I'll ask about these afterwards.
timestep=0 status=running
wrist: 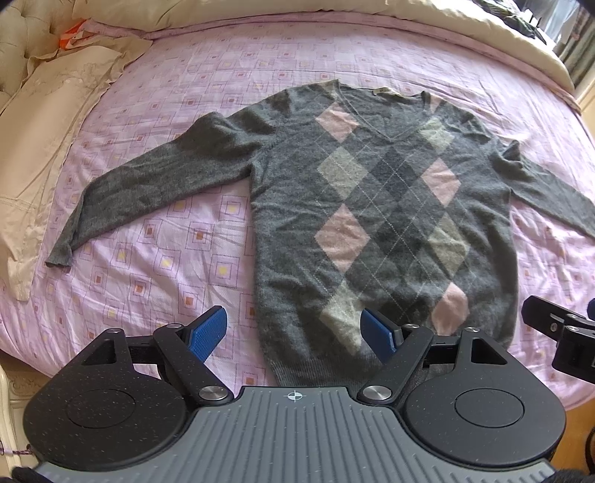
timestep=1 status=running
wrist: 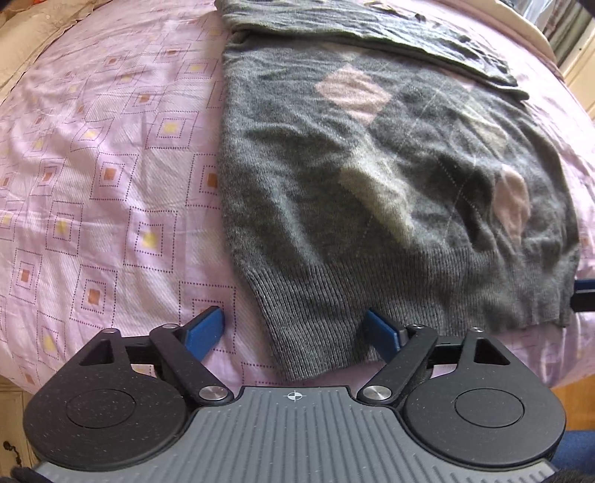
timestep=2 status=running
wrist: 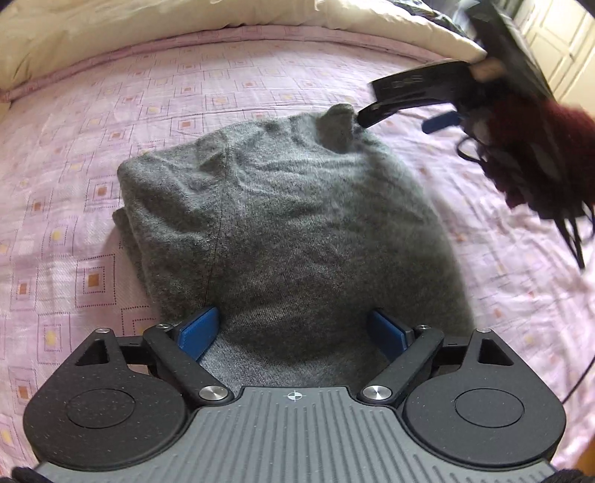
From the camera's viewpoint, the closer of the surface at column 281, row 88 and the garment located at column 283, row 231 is the garment located at column 283, row 231.
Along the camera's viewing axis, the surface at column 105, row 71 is 31.1 cm out.
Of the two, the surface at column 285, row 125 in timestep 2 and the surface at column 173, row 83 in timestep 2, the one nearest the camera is the surface at column 285, row 125 in timestep 2.
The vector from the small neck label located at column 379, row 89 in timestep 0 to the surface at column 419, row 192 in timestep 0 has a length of 21.1 cm.
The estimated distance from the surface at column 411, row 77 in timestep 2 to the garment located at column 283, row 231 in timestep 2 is 13.7 cm.
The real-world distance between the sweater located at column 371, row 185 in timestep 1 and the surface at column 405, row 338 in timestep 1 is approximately 9.6 cm.
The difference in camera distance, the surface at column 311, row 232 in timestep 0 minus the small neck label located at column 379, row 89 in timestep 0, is -7.8 cm.
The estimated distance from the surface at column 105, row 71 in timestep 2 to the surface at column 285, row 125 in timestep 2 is 37.5 cm.
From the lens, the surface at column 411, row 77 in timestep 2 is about 15.0 cm away.
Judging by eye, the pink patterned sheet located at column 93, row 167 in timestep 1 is 16.0 cm from the camera.
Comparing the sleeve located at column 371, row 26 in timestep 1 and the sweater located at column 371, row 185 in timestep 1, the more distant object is the sleeve.
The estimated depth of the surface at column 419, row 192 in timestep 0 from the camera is 35.3 cm.
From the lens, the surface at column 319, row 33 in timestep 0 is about 51.2 cm away.
